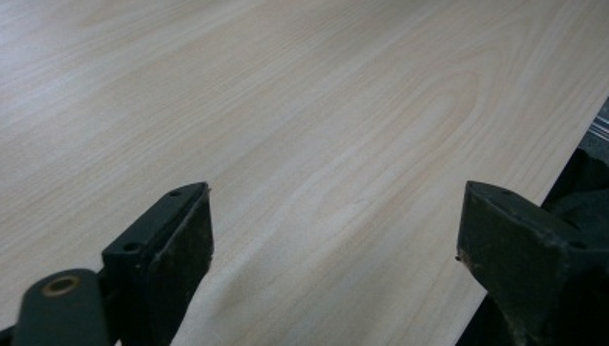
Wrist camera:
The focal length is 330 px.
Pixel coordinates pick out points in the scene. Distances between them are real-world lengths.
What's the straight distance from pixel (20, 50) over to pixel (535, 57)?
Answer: ~11.3 inches
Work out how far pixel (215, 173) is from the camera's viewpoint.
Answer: ~5.6 inches
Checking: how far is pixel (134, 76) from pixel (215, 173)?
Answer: ~3.0 inches
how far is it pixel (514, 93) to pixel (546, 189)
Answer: ~2.4 inches
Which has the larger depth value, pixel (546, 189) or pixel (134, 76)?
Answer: pixel (134, 76)
